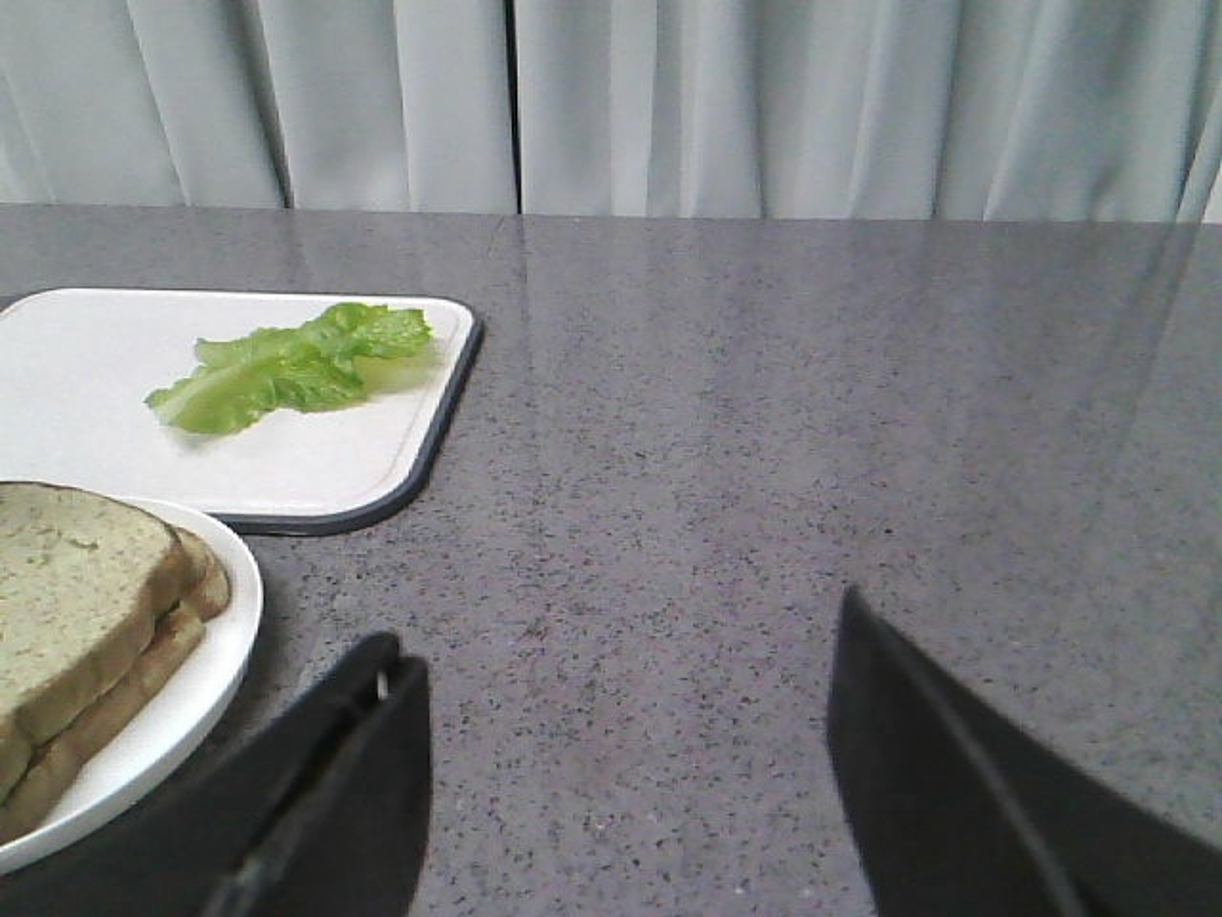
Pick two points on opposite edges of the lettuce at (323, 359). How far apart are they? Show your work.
True size ≈ 15.0 cm
Opposite edges: (151, 406), (431, 331)
Size in the image = √((431 − 151)² + (406 − 331)²) = 290 px
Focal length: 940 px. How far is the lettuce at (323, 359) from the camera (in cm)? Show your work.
Depth = focal length × true size / size in the image = 940 × 15.0 / 290 = 48.6 cm
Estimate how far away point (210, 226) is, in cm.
75.9
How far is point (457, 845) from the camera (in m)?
0.294
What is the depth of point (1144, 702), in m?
0.343
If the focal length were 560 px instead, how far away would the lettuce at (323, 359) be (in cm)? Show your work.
Depth = focal length × true size / size in the image = 560 × 15.0 / 290 = 29.0 cm
